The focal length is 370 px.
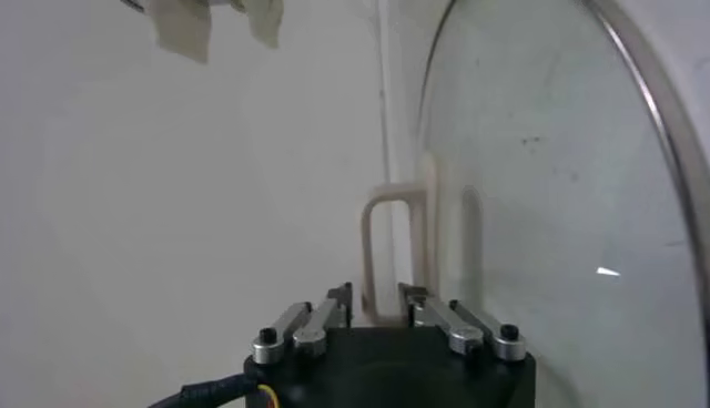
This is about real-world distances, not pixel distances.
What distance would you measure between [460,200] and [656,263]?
0.492 feet

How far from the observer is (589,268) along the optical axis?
0.125 metres

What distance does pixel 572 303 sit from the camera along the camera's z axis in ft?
0.450

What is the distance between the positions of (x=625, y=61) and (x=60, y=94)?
2.369ft

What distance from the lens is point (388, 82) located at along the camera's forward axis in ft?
1.711

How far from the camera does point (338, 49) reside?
573 mm

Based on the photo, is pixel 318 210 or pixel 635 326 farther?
pixel 318 210

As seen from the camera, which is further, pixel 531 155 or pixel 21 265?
pixel 21 265

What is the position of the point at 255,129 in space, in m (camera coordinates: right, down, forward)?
(-0.161, -0.131, 0.593)

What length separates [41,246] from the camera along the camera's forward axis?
61.6 centimetres

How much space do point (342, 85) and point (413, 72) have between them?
0.243 m

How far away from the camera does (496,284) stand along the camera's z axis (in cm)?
20.5

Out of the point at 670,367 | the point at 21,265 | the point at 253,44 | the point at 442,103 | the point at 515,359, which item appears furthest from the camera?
the point at 21,265

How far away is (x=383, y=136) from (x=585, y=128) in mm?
498

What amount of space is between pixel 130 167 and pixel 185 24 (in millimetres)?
430

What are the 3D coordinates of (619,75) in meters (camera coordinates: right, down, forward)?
(0.076, -0.039, 0.104)

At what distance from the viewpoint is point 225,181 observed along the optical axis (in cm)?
61.0

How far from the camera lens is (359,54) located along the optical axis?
1.893 feet

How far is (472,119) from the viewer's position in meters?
0.212

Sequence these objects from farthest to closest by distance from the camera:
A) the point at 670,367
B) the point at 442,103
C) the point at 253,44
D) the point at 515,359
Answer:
1. the point at 253,44
2. the point at 442,103
3. the point at 515,359
4. the point at 670,367

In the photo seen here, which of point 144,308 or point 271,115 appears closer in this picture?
point 271,115

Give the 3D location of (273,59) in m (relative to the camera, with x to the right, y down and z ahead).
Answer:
(-0.128, -0.236, 0.571)

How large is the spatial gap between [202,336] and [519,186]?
66.4 cm
